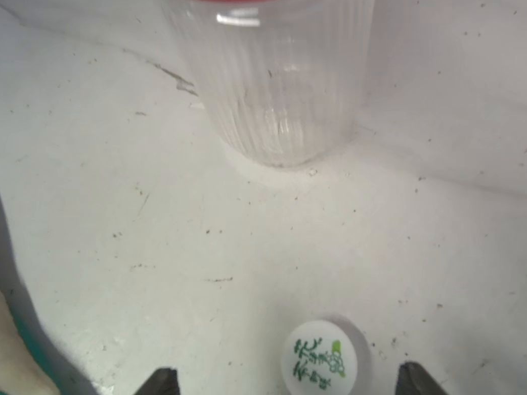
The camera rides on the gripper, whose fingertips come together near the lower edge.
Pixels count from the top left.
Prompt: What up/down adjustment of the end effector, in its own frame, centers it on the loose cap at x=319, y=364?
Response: down by 2.7 cm

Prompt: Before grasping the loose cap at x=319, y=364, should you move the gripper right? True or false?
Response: true

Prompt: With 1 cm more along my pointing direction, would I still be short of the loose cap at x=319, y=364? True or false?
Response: true

